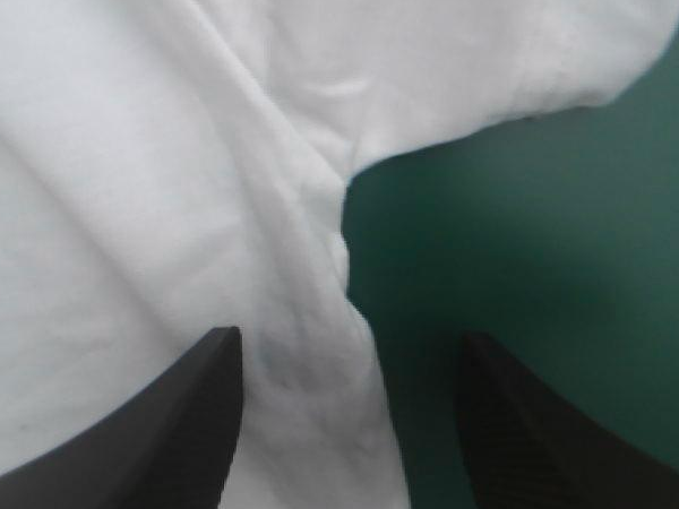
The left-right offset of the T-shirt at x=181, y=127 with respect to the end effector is 3.8 cm left.
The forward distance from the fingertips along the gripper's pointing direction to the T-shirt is 2.2 cm.
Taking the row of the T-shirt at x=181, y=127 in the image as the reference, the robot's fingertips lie below it.
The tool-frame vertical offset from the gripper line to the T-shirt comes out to 4.9 cm up.
